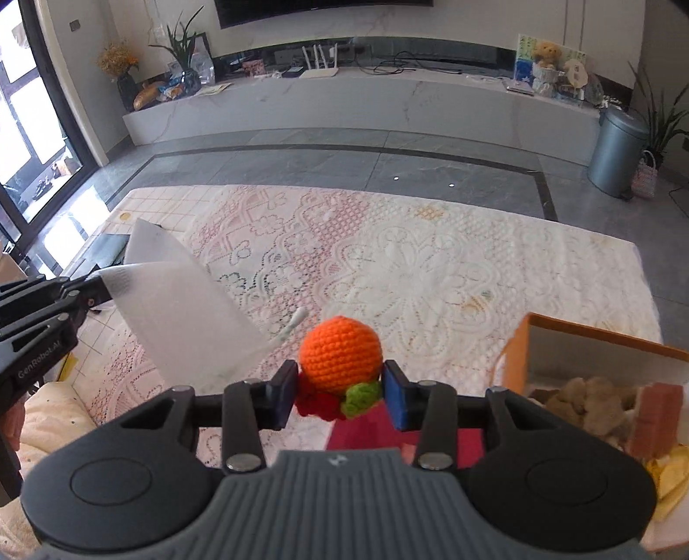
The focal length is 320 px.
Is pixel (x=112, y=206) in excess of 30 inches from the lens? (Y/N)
Y
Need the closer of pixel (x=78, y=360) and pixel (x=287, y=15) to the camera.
Pixel (x=78, y=360)
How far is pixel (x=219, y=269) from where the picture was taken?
About 19.2 inches
